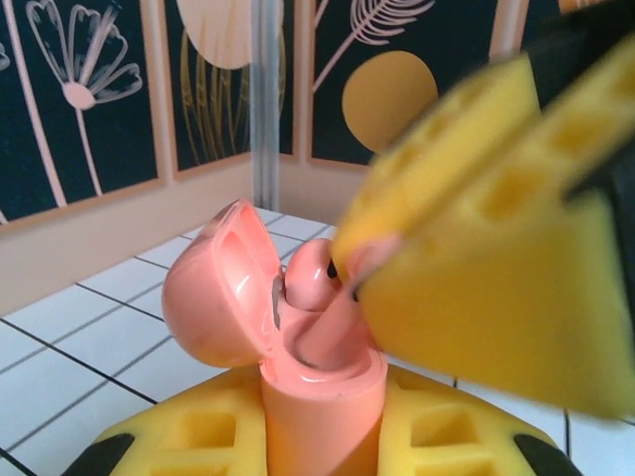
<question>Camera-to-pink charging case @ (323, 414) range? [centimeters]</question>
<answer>Approximately 6.4 cm</answer>
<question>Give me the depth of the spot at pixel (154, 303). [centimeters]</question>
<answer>Approximately 54.9 cm</answer>
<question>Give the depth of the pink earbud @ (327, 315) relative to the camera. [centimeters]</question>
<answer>Approximately 8.0 cm</answer>
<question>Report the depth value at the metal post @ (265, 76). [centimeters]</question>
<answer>Approximately 83.6 cm</answer>
